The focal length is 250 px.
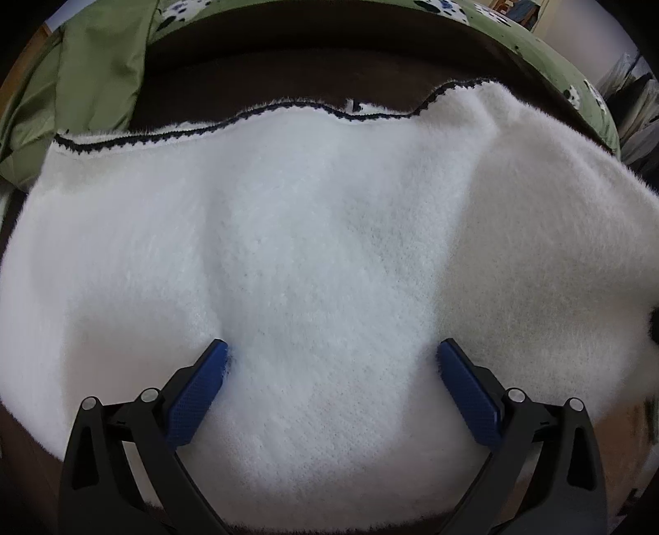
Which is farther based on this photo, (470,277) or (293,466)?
(470,277)

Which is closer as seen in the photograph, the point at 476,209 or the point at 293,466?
the point at 293,466

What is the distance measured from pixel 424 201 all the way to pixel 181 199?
0.138 meters

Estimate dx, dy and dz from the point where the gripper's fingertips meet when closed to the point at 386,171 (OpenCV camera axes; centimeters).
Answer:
(3.2, -9.2, 0.2)

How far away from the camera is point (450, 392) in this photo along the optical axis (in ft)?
0.290

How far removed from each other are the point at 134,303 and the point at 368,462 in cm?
13.8

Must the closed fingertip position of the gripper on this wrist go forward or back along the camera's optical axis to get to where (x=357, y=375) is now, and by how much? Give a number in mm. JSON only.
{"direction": "back", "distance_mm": 35}

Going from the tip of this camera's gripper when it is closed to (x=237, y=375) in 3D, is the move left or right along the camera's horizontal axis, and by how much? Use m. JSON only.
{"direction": "left", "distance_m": 0.039}

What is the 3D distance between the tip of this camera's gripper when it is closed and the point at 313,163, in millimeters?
97

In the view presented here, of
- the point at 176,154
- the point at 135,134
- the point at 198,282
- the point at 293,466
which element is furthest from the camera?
the point at 135,134

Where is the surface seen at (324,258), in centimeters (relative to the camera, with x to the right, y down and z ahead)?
(-0.3, -0.6, 11.4)

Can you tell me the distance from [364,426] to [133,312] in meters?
0.127

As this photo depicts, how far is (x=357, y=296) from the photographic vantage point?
0.109 metres

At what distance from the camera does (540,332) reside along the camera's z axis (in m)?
0.099

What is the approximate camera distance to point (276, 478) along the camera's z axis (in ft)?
0.262

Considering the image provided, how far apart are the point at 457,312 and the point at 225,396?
0.111 m

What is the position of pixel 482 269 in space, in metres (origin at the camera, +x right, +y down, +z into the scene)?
(0.078, -0.001, 0.113)

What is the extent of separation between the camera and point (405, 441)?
3.40 inches

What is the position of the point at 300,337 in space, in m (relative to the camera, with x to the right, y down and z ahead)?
(-0.013, 0.027, 0.101)

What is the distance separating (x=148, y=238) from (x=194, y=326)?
63mm

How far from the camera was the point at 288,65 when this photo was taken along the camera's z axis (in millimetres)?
239

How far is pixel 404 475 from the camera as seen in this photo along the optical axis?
79mm

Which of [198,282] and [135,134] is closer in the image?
[198,282]

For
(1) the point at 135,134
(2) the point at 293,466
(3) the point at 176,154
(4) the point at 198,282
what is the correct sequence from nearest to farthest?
(2) the point at 293,466, (4) the point at 198,282, (3) the point at 176,154, (1) the point at 135,134

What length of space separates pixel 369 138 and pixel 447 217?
7.2 cm

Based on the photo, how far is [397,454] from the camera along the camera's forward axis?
0.084 metres

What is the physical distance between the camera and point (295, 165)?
132 mm
